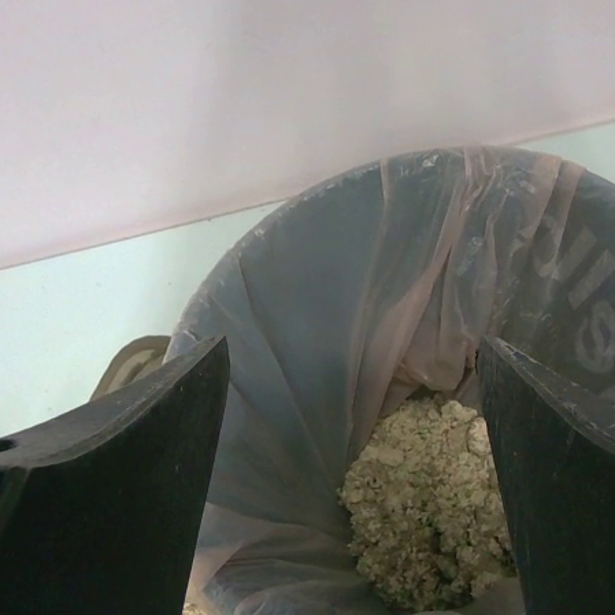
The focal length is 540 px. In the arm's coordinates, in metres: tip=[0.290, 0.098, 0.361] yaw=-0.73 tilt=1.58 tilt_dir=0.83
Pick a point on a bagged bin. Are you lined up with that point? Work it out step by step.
Bagged bin: pixel (359, 299)
Spot straight below the gripper: (494, 571)
Error right in the image ≈ -0.041 m
Error up in the image ≈ 0.126 m
Image right, in the arm's axes = (cos(yaw), sin(yaw)) = (cos(-0.73), sin(-0.73)) = (0.745, -0.667)
Image up, in the arm's axes = (-sin(yaw), cos(yaw)) = (0.667, 0.745)
Move = error right × image right + error up × image up = -0.041 × (0.745, -0.667) + 0.126 × (0.667, 0.745) = (0.053, 0.121) m
Target = tip + move = (0.290, 0.098) + (0.053, 0.121) = (0.343, 0.219) m
Length of the move = √(0.053² + 0.121²) = 0.132 m
Lined up (within 0.02 m)? 0.132 ≥ 0.02, so no
